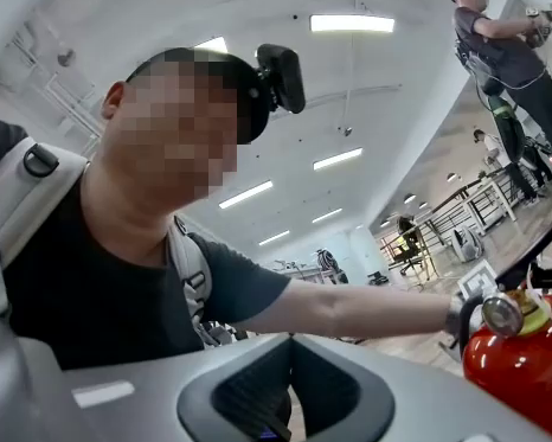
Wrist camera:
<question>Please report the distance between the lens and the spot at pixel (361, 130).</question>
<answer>398 cm</answer>
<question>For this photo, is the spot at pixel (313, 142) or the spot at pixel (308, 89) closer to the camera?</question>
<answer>the spot at pixel (308, 89)</answer>
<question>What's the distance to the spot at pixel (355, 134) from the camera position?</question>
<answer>407 cm</answer>
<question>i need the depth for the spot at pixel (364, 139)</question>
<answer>423 cm</answer>
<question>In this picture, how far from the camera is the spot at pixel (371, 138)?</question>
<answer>421 cm</answer>
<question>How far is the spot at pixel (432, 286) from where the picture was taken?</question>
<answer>143 cm</answer>
